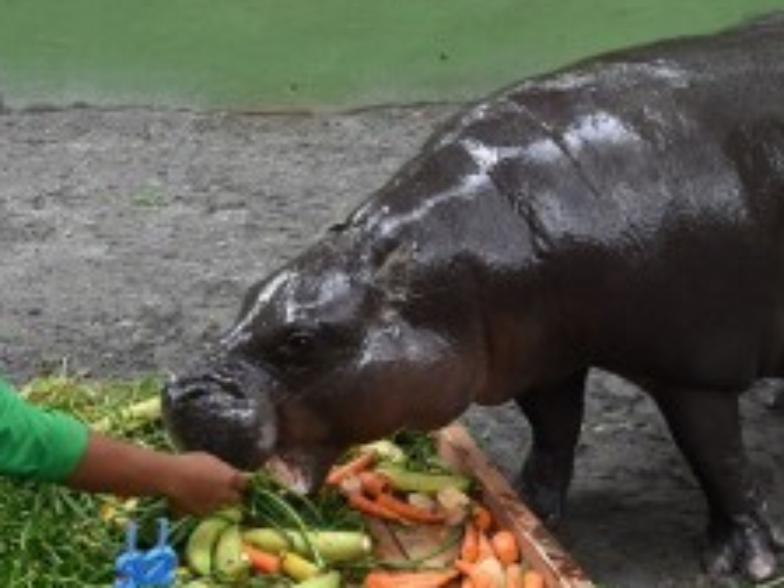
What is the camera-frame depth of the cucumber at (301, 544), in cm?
386.8
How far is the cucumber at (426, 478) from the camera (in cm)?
423.0
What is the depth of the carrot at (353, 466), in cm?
427.0
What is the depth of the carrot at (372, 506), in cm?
412.3
